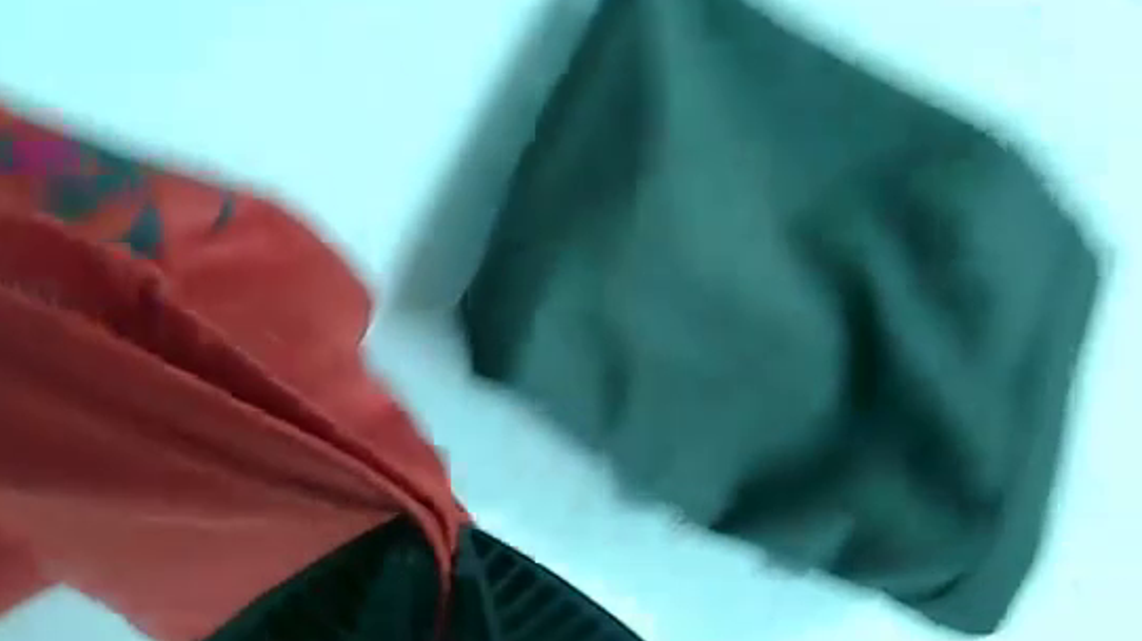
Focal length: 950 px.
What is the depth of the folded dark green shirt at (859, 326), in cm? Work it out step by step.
Physical size ≈ 17.6 cm
Endpoints: (525, 150), (1065, 435)
Apparent size = sqrt((1065 - 525)^2 + (435 - 150)^2) = 611 px
Distance from the camera = focal length * physical size / apparent size = 950 * 17.6 / 611 = 27.4 cm
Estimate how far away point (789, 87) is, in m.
0.275
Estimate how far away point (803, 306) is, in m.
0.258
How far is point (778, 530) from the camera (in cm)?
24.7
